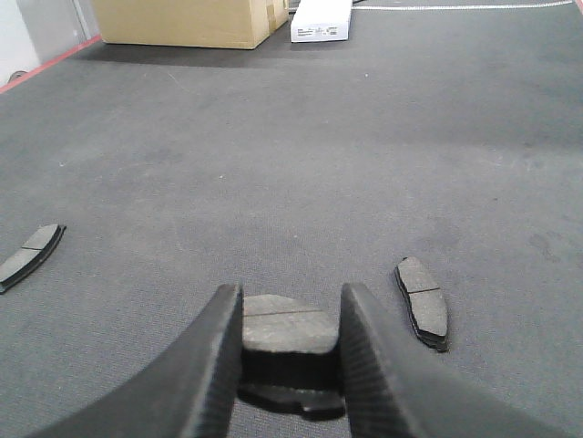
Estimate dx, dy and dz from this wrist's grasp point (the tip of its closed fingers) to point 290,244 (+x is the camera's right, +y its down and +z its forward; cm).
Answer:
(0.0, 1.8, 41.0)

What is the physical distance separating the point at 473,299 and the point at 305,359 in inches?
15.56

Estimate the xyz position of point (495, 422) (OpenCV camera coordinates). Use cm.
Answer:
(3.0, 3.2, 6.7)

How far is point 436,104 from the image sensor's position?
78.4 centimetres

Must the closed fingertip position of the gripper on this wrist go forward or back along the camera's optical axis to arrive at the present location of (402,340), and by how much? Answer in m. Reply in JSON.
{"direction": "back", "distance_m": 0.028}

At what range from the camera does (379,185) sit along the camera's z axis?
0.61m

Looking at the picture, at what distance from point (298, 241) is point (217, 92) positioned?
1.599ft

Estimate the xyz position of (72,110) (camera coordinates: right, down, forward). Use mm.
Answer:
(-431, -184, 899)

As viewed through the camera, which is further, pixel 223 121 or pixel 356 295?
pixel 223 121

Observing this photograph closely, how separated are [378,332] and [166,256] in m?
0.47

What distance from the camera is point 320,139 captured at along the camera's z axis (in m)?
0.72

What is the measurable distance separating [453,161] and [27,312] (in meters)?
0.56

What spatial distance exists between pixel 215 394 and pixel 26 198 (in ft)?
2.29

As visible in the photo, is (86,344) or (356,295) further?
(86,344)

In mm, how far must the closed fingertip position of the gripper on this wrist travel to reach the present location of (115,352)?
372

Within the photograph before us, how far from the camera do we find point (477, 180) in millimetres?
598

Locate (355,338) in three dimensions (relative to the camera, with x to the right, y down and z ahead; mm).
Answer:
(14, 29, 97)

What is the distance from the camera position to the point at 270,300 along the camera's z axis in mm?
104

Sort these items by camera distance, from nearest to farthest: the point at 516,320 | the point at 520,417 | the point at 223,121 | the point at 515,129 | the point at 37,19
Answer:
the point at 520,417
the point at 516,320
the point at 515,129
the point at 223,121
the point at 37,19

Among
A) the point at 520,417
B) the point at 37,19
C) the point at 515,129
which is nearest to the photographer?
the point at 520,417

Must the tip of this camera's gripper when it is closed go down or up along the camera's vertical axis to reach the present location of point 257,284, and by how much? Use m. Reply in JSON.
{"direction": "down", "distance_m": 0.057}

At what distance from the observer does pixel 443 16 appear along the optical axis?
3.792ft

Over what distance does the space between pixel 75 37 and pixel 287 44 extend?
0.64 m

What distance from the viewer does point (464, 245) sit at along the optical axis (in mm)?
503

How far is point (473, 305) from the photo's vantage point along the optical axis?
436mm

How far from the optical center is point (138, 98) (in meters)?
0.92

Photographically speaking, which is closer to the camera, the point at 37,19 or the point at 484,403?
the point at 484,403
